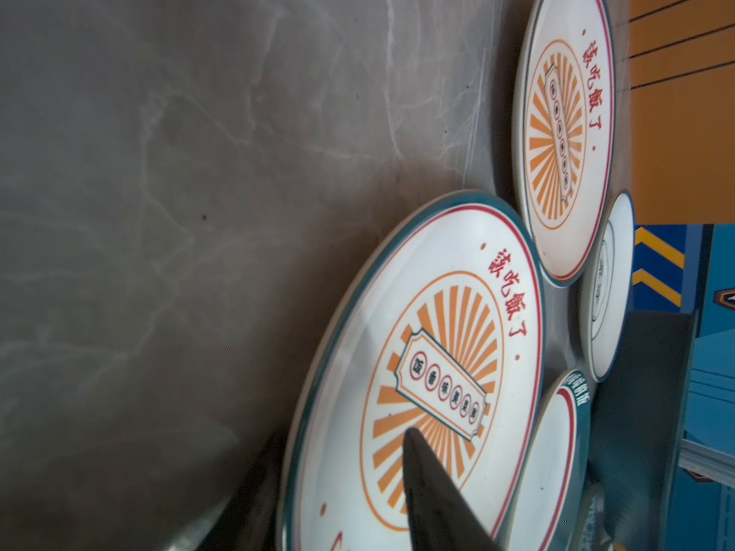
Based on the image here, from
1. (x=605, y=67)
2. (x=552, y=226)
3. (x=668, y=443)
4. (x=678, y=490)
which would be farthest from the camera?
(x=678, y=490)

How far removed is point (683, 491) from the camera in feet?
2.436

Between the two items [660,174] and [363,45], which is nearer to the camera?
[363,45]

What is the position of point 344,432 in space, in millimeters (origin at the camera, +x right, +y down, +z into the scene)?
(-8, 48, 101)

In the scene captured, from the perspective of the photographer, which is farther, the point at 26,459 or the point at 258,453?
the point at 258,453

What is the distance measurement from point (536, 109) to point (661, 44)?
34.4 centimetres

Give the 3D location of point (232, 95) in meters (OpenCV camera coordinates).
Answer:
(-0.034, -0.043, 0.076)

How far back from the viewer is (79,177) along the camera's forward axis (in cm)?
5.7

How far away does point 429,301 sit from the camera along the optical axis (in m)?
0.128

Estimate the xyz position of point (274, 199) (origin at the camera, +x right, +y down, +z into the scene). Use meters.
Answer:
(-0.027, -0.020, 0.086)

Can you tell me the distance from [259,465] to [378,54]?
0.418 feet

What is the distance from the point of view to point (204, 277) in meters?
0.076

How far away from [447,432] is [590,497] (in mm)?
344

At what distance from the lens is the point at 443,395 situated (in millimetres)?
147

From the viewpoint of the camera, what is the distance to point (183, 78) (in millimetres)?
68

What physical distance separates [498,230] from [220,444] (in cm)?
13.4

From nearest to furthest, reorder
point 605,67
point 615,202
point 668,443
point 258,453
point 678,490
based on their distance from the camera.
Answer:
1. point 258,453
2. point 605,67
3. point 615,202
4. point 668,443
5. point 678,490

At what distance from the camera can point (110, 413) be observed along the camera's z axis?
0.065 metres

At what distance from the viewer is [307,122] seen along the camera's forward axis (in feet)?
0.298

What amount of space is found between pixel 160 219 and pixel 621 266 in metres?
0.466

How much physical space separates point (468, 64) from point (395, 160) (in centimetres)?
6.8

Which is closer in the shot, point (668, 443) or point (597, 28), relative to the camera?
point (597, 28)

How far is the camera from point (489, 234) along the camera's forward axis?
0.143 metres
